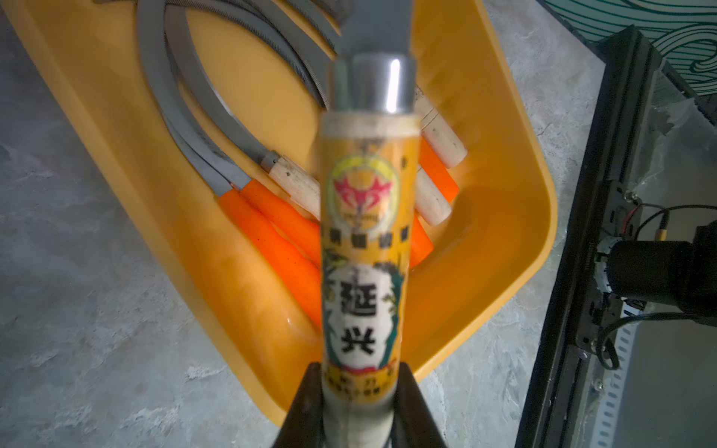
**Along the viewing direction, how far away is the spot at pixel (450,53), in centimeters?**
22.2 cm.

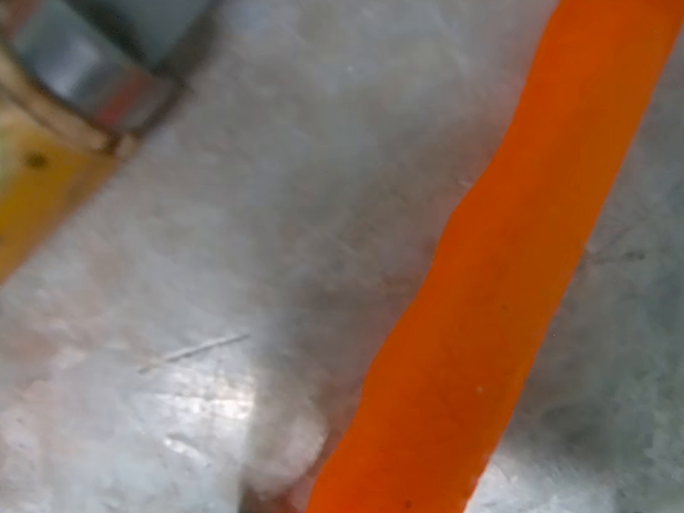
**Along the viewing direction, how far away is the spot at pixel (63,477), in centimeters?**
10.0 cm.

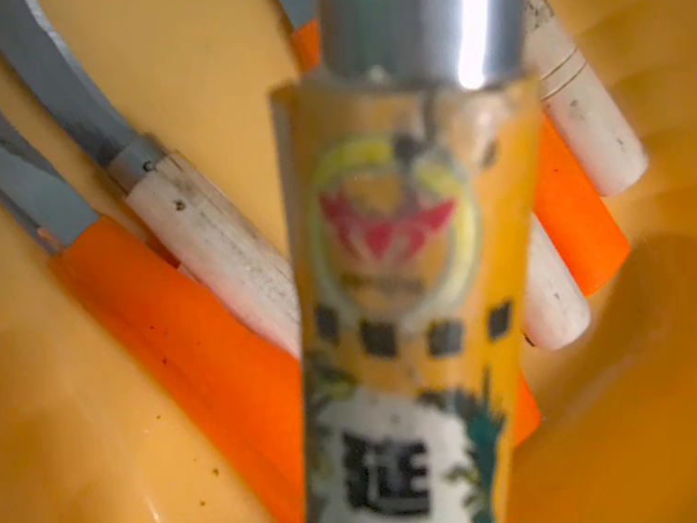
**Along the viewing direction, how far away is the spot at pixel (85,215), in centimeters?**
17.3 cm.

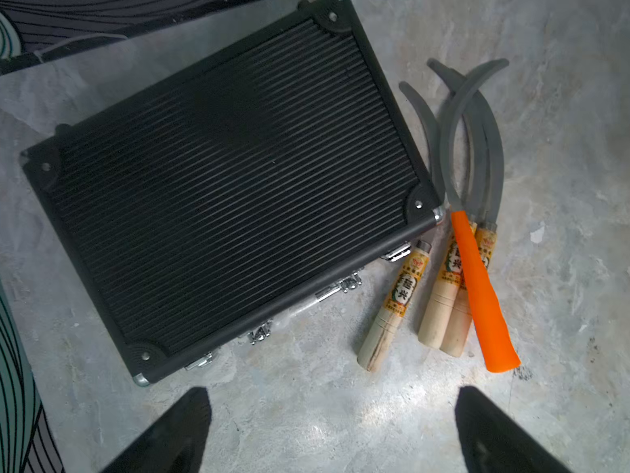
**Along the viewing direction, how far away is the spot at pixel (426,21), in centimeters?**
28.9 cm.

